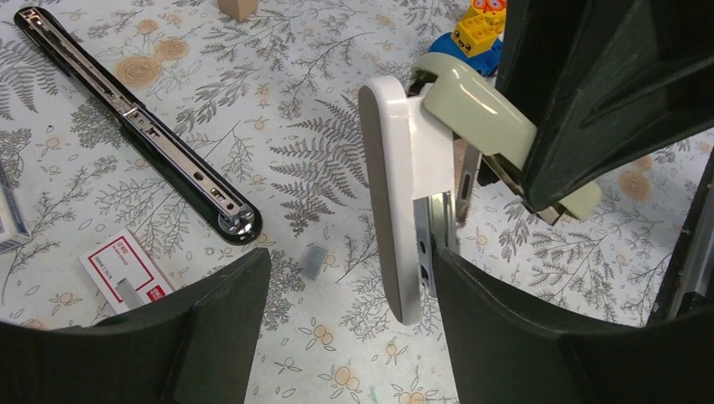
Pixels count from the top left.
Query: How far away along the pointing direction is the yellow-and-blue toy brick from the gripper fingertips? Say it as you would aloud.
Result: Twenty-eight centimetres
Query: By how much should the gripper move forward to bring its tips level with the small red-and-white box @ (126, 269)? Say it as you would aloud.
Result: Five centimetres
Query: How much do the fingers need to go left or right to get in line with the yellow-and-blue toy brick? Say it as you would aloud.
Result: Right by twelve centimetres
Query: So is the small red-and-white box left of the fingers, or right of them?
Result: Left
